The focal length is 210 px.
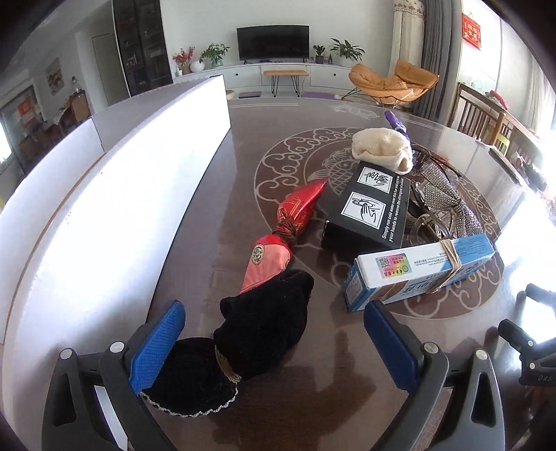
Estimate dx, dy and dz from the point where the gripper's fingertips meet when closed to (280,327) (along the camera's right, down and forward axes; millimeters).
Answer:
(4, 9, -30)

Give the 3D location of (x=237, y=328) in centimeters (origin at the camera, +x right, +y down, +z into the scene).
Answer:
(-1.7, 4.2, 9.4)

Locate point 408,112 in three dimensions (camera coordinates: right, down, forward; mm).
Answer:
(1767, -1661, 2017)

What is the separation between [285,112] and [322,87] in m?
2.495

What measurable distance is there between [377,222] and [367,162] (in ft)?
0.275

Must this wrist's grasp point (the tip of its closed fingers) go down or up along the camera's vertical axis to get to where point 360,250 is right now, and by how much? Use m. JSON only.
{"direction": "up", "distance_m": 0.027}

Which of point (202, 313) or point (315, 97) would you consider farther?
point (315, 97)

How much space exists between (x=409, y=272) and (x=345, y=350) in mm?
64

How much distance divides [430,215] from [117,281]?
22.9 centimetres

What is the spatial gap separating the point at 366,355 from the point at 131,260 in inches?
6.59

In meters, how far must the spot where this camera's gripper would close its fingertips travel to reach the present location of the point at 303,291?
0.022

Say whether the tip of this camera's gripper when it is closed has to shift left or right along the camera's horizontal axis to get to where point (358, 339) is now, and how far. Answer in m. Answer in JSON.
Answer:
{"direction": "right", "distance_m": 0.057}

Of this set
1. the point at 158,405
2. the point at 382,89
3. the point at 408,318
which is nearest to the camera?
the point at 158,405

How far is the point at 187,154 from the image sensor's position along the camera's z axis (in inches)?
7.61

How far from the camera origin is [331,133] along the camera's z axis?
1.008ft

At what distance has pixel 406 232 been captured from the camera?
6.93 inches

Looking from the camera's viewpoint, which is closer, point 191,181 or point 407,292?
point 407,292

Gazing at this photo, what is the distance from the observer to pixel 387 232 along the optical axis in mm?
137

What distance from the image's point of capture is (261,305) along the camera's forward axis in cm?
10.2

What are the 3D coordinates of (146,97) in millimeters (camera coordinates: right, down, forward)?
(-217, -243, 259)

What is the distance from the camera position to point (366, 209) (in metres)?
0.150

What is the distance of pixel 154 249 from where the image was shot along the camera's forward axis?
150 mm

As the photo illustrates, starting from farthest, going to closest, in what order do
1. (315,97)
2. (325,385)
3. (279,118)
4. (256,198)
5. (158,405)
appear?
(315,97), (279,118), (256,198), (325,385), (158,405)

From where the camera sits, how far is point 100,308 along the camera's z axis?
0.086m

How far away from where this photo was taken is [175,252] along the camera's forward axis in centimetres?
17.4

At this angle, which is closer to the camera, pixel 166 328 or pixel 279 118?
pixel 166 328

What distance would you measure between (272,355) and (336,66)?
292.9 centimetres
